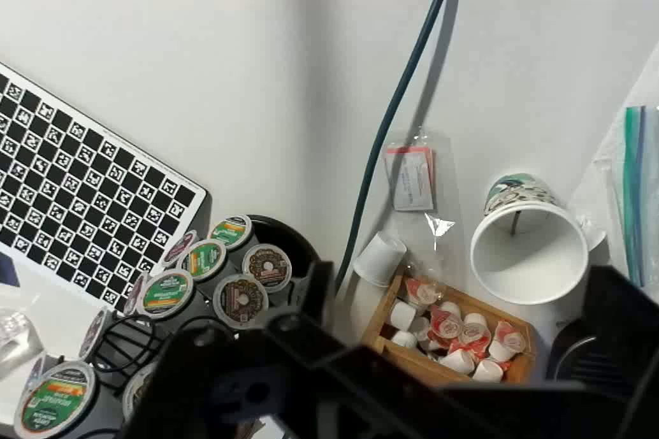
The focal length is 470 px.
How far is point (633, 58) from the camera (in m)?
0.395
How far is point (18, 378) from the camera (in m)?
0.705
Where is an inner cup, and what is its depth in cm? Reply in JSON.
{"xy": [529, 263], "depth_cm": 41.8}
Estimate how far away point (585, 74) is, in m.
0.409
